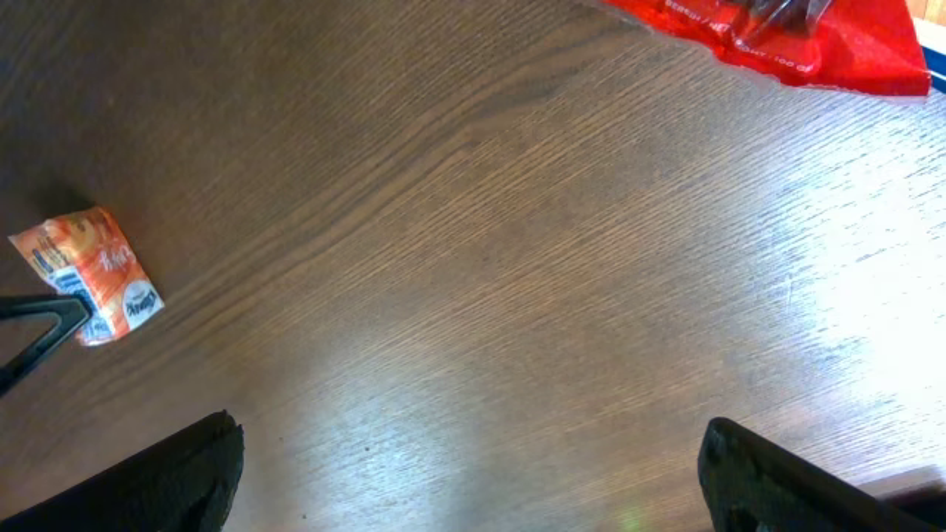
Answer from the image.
Operator: gap between jaw tips and the orange pack at (77, 250)?
[a] 0.10 m
[b] 0.29 m
[c] 0.49 m
[d] 0.17 m
Robot: b
Operator: Report the distance the red snack packet at (822, 43) lies ahead of the fingertips along the gripper's heading.
[a] 0.08 m
[b] 0.13 m
Robot: a
Operator: From the jaws, how far left or right is the red snack packet at (822, 43)?
[a] left: 0.10 m
[b] right: 0.10 m
Robot: b
Operator: In the wrist image, what vertical offset does the red snack packet at (822, 43) have from the end effector's pointing axis?
[a] down: 0.07 m
[b] up: 0.07 m
Robot: b
